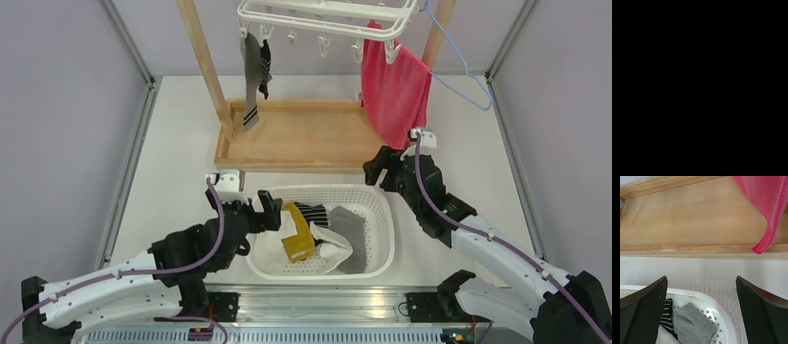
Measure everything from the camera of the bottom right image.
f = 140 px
Could you estimate how far the grey sock at (693, 325) is from the camera? A rough figure will do.
Answer:
28 cm
From the camera, how far is the point at (696, 257)? A rough figure will do.
Answer:
32 cm
Estimate the distance between the camera and the point at (750, 222). A rough figure will do.
Answer:
30 cm
Is the point at (675, 301) out past 20 cm from the camera?
Answer:
yes
Which is nearer in depth, the point at (737, 251) or the point at (628, 296)?
Answer:
the point at (628, 296)
How much distance separates the camera from the point at (642, 250)? A rough figure will do.
Answer:
34 cm
Depth to the point at (727, 190), please. A rough figure will do.
Answer:
34 cm
